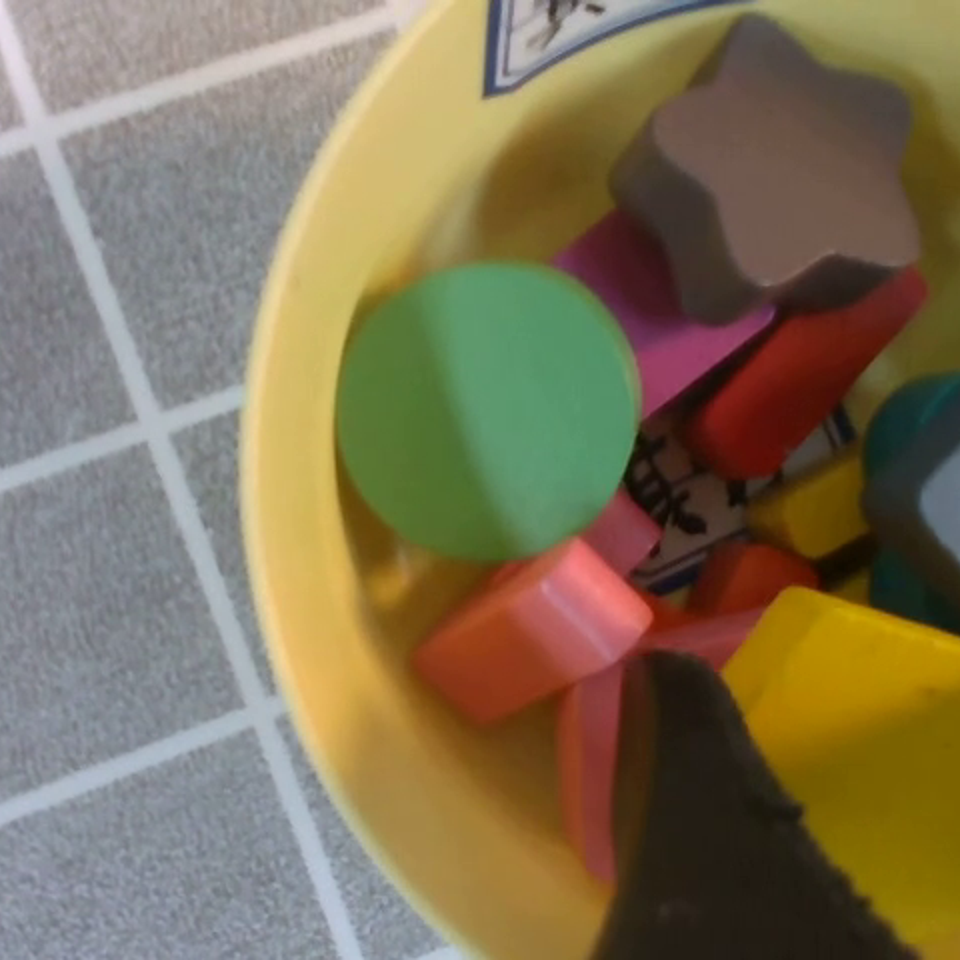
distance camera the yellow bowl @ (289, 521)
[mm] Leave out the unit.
117
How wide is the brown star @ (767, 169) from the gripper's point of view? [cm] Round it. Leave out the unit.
3
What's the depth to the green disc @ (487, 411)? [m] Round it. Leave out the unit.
0.13
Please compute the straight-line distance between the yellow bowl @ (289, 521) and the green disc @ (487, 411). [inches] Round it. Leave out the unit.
1
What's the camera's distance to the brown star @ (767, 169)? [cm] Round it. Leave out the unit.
13
